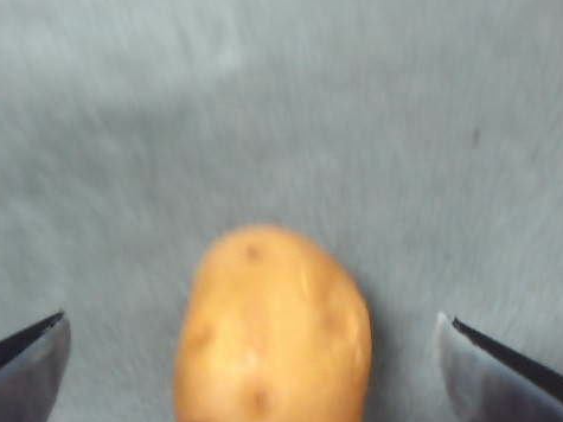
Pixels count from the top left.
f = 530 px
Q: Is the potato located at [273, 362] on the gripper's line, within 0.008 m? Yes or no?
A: No
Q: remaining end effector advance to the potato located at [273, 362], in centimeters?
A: Something like 1.1 cm.
